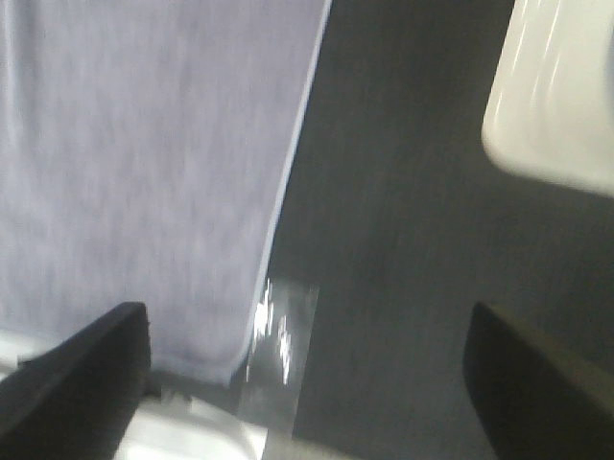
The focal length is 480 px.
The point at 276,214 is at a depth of 33.9 cm.
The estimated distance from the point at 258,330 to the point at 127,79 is 20.0 cm.
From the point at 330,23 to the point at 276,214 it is 13.6 cm.
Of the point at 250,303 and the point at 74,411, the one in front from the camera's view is the point at 74,411.
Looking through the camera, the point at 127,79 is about 33.9 cm away.
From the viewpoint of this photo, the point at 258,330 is 34.5 cm away.
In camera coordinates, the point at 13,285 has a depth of 36.0 cm.
